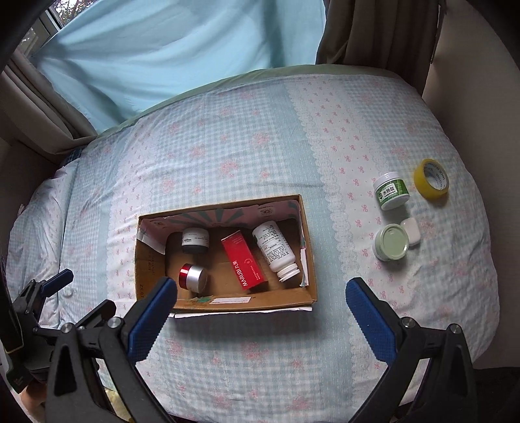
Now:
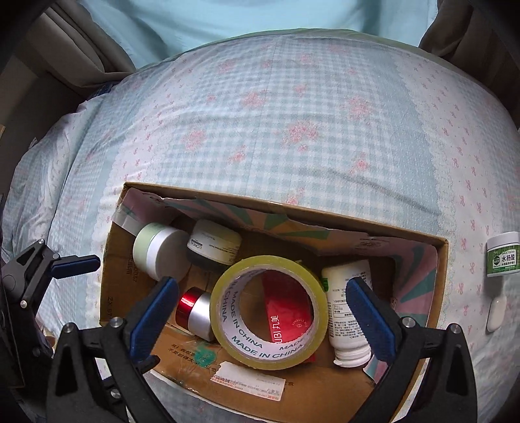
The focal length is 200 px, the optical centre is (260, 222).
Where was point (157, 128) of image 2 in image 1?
[138, 182]
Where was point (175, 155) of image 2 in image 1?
[157, 198]
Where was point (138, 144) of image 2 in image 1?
[127, 195]
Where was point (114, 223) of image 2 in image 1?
[137, 239]
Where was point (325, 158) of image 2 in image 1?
[244, 178]
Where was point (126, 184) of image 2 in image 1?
[140, 217]
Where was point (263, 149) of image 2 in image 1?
[209, 182]
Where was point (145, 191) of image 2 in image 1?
[152, 218]
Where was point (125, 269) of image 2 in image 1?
[147, 267]
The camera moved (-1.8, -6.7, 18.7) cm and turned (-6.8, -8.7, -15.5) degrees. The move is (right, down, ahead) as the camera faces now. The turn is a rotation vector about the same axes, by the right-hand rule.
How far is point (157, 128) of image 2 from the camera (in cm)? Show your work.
Match in image 1: (138, 182)
Lens distortion: too large to triangulate
Depth ≈ 33.3 cm
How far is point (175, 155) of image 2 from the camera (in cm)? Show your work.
Match in image 1: (157, 198)
Lens distortion: too large to triangulate
Depth ≈ 29.8 cm
